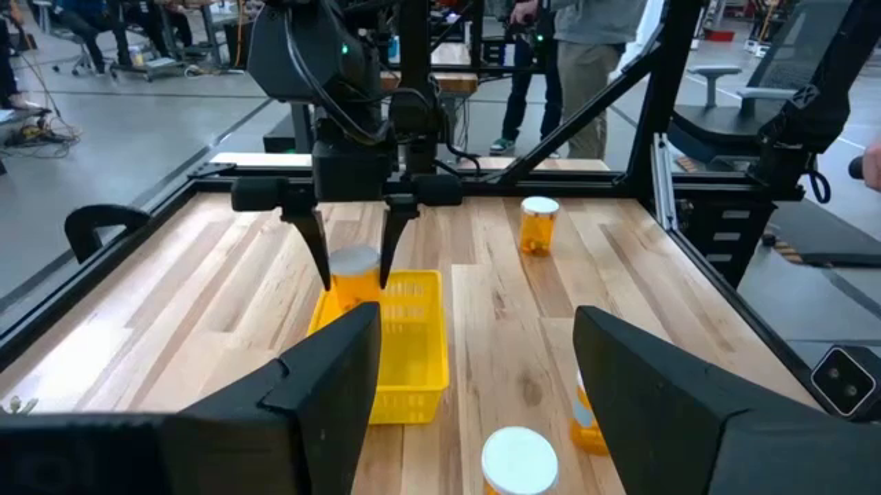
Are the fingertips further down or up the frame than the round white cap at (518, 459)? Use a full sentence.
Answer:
The fingertips are further up in the frame.
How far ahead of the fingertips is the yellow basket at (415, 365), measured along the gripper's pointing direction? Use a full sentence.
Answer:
Ignoring sideways offset, the yellow basket is ahead of the fingertips along the tool axis by 25.6 centimetres.
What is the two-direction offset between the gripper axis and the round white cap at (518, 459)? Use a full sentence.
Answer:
To line the gripper up with the round white cap at (518, 459) in its own frame, it should move 3.4 centimetres right and 15.2 centimetres down.
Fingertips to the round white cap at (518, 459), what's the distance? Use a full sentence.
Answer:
The round white cap at (518, 459) is located 19.1 centimetres from the end effector's fingertips.
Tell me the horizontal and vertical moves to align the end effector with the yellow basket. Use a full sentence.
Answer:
To point right at the yellow basket, I need to shift 3.7 centimetres left and 18.5 centimetres down.
